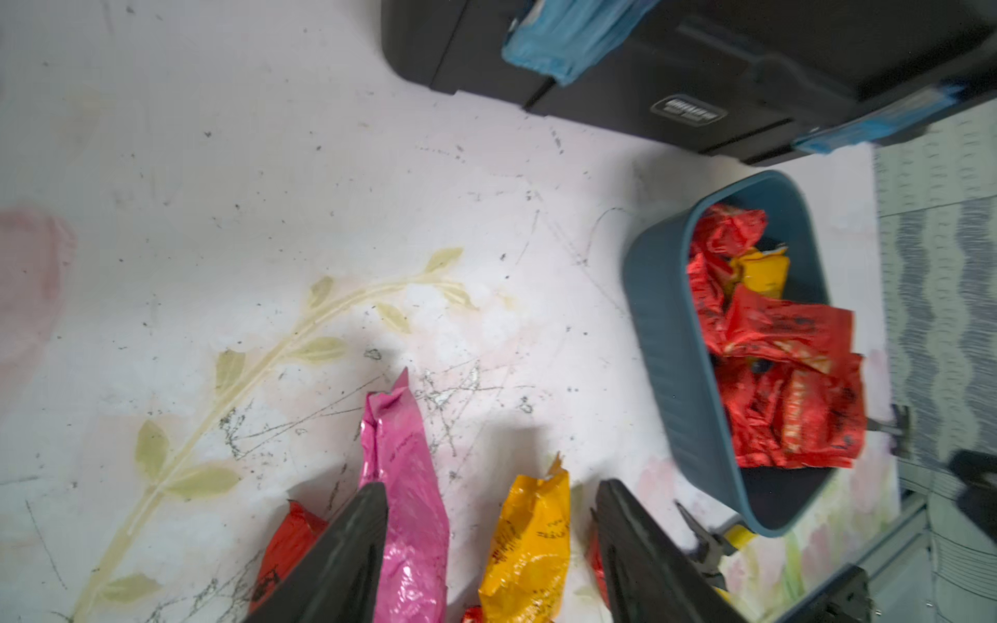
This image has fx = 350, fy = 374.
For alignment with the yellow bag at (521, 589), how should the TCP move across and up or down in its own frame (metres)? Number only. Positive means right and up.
[0.017, -0.148]
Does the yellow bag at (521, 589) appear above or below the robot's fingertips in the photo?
below
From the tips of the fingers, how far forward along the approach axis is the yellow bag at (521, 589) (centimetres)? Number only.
5.1
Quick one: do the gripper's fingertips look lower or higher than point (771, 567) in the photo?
higher
